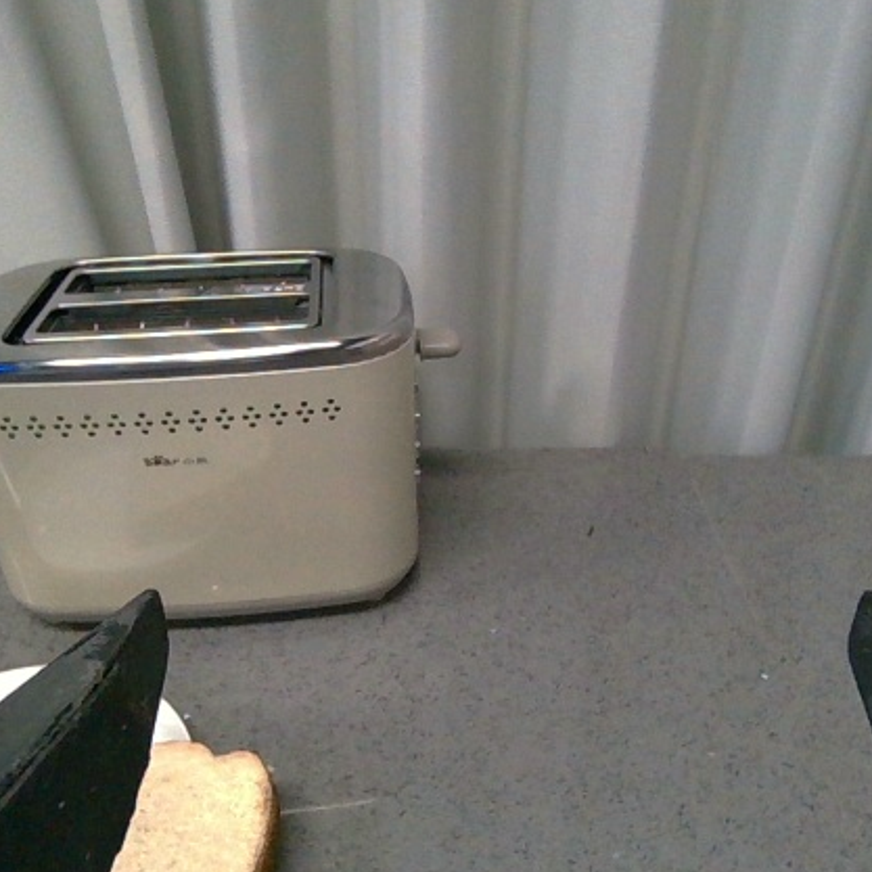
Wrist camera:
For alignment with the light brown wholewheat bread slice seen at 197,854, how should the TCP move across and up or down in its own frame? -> left 4.0 inches, down 9.9 inches
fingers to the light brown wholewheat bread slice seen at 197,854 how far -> 11.8 inches
